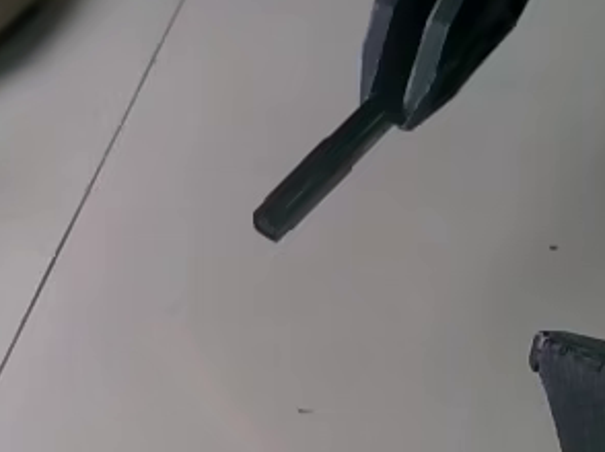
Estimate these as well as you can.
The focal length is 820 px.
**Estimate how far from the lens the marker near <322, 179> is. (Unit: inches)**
8.2 inches or so.

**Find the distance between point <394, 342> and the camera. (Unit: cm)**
Maybe 23.4 centimetres.

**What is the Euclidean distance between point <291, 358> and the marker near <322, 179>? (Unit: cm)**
They're about 5.9 centimetres apart.

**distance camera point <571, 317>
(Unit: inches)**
Close to 8.9 inches.

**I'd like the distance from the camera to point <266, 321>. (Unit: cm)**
Its depth is about 24.9 centimetres.

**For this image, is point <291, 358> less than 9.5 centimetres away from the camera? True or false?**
False.

